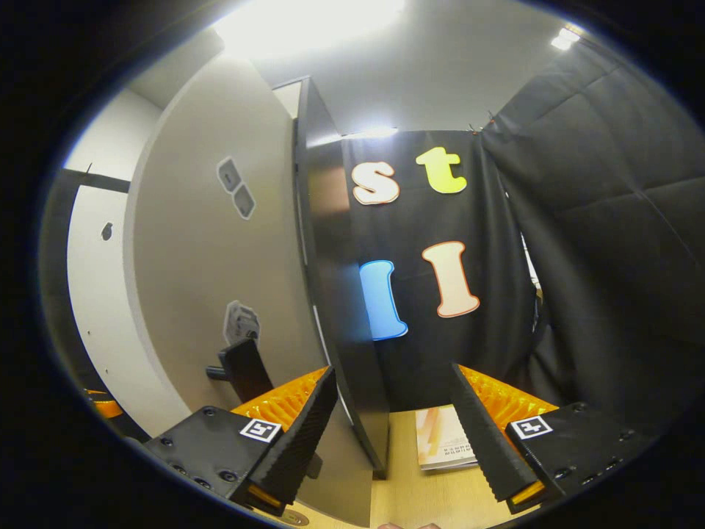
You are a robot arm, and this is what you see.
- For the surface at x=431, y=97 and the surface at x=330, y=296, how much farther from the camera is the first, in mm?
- 540 millimetres
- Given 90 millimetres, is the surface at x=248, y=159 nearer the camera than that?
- no
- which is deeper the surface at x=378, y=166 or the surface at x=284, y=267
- the surface at x=378, y=166
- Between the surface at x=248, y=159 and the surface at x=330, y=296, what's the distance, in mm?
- 228 millimetres
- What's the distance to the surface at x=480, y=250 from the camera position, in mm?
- 794 millimetres
